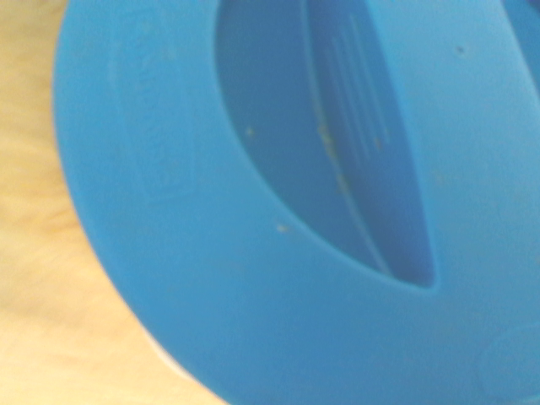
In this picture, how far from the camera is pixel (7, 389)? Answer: It's roughly 335 millimetres from the lens.
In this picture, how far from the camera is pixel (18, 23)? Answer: It's roughly 367 millimetres from the lens.
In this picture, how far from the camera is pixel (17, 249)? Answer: It's roughly 347 millimetres from the lens.
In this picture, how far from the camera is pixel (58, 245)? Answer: It's roughly 353 millimetres from the lens.
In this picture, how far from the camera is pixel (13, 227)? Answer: It's roughly 349 millimetres from the lens.
